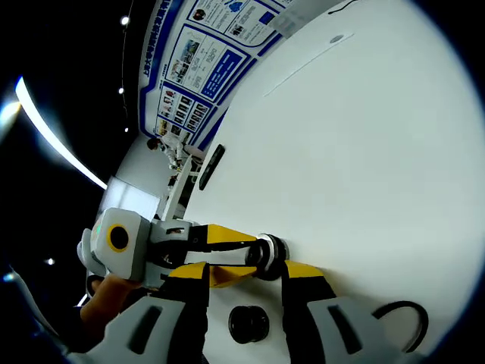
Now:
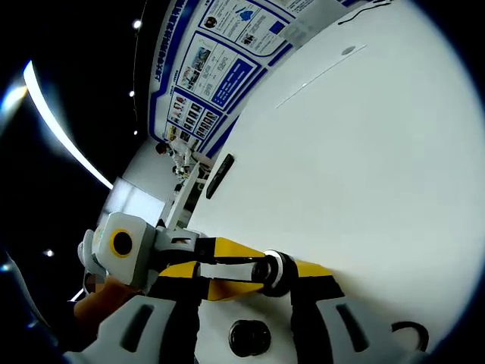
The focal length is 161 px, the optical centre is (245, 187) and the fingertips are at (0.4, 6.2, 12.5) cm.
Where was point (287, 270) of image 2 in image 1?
[278, 252]
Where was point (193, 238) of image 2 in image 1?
[186, 227]
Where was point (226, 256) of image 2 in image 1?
[219, 242]
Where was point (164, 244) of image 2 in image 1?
[159, 236]
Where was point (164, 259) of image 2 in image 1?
[160, 251]
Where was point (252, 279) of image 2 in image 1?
[246, 263]
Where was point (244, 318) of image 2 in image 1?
[241, 303]
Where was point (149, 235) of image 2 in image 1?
[144, 228]
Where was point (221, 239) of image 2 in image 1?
[213, 225]
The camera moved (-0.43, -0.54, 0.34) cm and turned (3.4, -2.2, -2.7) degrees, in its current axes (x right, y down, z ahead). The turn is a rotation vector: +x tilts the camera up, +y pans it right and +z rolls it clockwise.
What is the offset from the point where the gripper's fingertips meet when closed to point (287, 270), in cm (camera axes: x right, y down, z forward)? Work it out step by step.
Same point in image 1: (278, 252)
Lens distortion: too large to triangulate
Estimated depth ≈ 11.5 cm
Right of the camera ≈ 3.4 cm
Down from the camera ≈ 6.7 cm
From the fingertips = (right, down, depth) - fingertips = (3.4, 6.7, 11.5) - (0.4, 6.2, 12.5) = (3.0, 0.5, -1.0) cm
Would the fingertips close on that exact spot? maybe
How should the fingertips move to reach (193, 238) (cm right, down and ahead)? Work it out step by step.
Same point in image 1: (186, 227)
Lens distortion: small
Without the rotation = (186, 227) rotated by (-3.4, 2.2, 2.7) degrees = (190, 234)
Shift in y = 234 - 238 = -4 px, too small to triangulate
Estimated depth ≈ 15.4 cm
Right of the camera ≈ -5.4 cm
Down from the camera ≈ 5.2 cm
From the fingertips = (right, down, depth) - fingertips = (-5.4, 5.2, 15.4) - (0.4, 6.2, 12.5) = (-5.8, -1.0, 2.9) cm
Would the fingertips close on that exact spot? no
